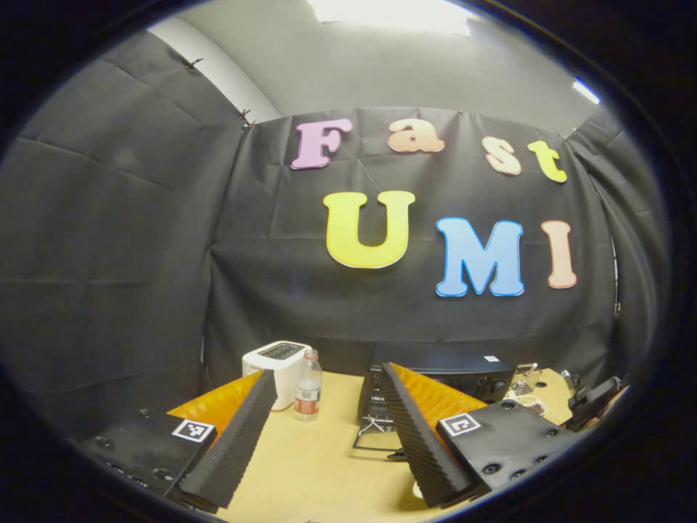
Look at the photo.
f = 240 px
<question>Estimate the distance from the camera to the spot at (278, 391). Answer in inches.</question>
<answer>19.3</answer>
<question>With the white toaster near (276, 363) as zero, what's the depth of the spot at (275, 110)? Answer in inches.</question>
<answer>65.1</answer>
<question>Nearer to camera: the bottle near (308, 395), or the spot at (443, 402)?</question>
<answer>spot at (443, 402)</answer>
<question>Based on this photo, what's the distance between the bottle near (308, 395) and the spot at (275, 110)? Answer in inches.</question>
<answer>121.0</answer>
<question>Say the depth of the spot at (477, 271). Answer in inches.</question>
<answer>30.0</answer>
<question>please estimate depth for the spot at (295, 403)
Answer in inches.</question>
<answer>18.4</answer>
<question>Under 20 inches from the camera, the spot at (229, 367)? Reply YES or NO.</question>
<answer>NO</answer>
